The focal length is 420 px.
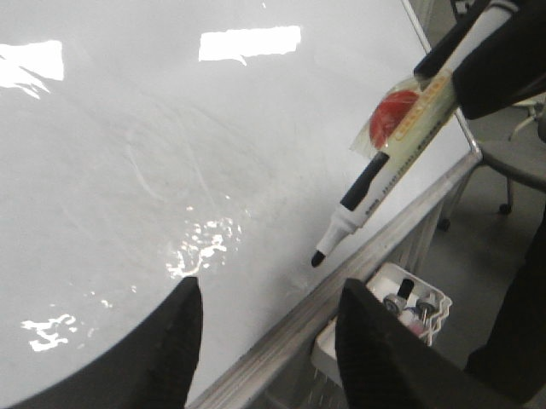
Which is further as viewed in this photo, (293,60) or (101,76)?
(293,60)

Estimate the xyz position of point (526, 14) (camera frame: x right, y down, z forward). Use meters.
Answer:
(0.098, -0.067, 0.164)

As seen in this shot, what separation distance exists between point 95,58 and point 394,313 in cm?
44.9

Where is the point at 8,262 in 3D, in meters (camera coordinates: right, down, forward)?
(-0.102, 0.029, 0.163)

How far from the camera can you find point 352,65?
0.426 meters

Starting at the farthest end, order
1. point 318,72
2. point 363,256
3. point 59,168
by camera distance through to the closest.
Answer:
1. point 318,72
2. point 363,256
3. point 59,168

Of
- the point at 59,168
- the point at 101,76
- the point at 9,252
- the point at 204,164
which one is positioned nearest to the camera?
the point at 9,252

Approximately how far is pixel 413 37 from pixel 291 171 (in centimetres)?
38.4

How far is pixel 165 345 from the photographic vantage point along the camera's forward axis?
0.078 metres

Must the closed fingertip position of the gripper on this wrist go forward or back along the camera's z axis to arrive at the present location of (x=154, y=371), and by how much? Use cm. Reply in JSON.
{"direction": "back", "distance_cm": 4.6}

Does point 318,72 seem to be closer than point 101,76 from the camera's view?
No

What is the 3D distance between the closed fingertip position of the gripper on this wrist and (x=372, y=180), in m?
0.084

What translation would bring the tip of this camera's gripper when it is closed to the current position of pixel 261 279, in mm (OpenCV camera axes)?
(-7, 22, 135)

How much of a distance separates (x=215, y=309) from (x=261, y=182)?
0.090m

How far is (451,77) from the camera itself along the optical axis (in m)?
0.172

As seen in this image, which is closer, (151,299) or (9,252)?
(9,252)

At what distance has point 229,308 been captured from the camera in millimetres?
229

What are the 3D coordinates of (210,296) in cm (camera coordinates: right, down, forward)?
(-3.3, 5.8, 22.3)

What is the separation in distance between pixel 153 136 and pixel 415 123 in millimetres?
135

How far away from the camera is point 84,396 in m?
0.062

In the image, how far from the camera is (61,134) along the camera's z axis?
0.194 meters

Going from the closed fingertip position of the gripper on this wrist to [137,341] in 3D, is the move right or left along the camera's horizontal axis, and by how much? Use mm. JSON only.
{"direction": "left", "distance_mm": 25}

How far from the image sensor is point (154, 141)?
8.99 inches

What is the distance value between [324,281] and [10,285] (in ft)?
0.620

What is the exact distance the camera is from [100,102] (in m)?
0.212

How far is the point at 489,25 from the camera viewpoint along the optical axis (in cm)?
17.2

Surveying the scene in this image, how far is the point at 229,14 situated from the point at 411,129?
0.613ft
